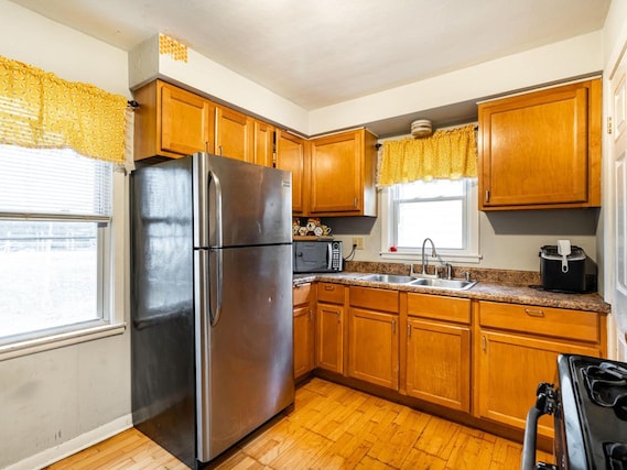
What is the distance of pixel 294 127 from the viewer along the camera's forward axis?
296 centimetres

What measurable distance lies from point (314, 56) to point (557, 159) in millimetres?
1672

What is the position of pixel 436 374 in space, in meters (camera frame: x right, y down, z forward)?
(0.82, 0.94, 2.19)

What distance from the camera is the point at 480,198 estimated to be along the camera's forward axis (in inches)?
90.5

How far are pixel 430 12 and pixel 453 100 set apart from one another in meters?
0.76

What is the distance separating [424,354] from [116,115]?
252 centimetres

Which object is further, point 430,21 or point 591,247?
point 591,247

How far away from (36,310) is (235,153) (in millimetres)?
1531

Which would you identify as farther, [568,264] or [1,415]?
[568,264]

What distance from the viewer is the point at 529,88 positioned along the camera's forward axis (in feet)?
6.93

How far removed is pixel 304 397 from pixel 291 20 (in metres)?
2.53

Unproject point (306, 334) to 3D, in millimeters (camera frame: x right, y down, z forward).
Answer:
(-56, 810, 2658)

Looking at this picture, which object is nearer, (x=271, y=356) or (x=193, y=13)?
(x=193, y=13)

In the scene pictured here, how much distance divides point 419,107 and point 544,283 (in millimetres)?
1508

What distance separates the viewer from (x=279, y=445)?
194 cm

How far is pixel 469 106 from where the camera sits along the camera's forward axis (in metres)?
2.40

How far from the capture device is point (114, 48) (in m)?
2.04

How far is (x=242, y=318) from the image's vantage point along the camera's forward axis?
189cm

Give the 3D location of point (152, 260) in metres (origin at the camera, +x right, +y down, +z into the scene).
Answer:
(-0.97, 0.15, 1.94)

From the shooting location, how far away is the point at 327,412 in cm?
229

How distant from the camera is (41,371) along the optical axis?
5.74ft
